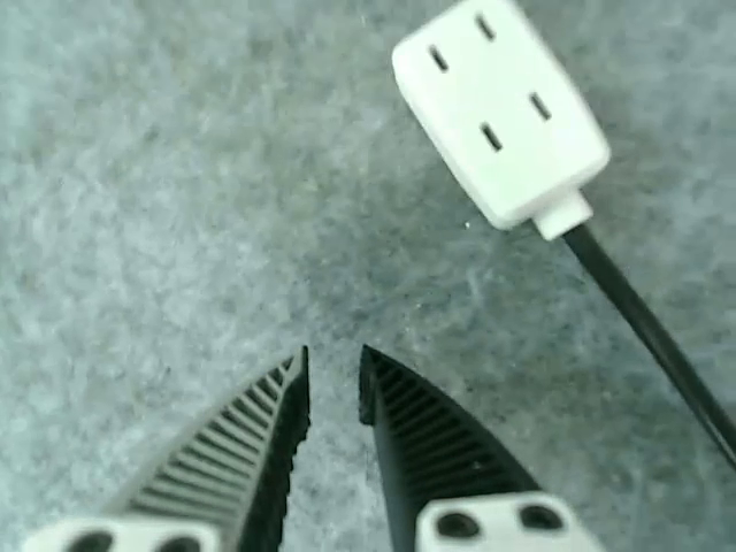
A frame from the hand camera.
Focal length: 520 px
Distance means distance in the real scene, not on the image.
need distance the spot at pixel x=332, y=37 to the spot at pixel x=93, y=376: ~11.8 centimetres
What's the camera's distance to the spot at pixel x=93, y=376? ~15.2 centimetres
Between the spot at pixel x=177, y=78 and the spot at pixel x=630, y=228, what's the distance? ~12.7 centimetres
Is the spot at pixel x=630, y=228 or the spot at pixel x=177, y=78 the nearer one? the spot at pixel x=630, y=228
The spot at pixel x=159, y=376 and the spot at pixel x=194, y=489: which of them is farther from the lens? the spot at pixel x=159, y=376
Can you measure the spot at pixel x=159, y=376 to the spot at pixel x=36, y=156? ~7.5 centimetres
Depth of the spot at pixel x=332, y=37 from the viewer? ~13.9 centimetres
